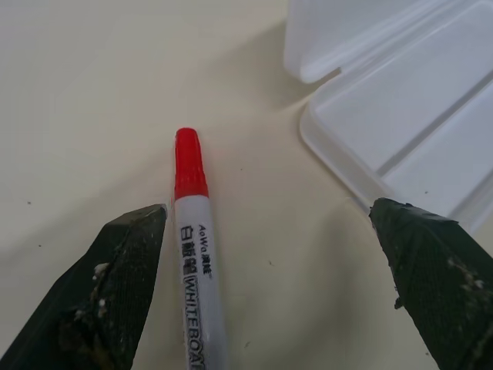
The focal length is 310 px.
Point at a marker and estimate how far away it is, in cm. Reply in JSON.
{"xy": [202, 311], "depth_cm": 10.8}
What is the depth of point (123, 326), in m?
0.067
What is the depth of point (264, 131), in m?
0.161
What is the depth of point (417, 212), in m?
0.082
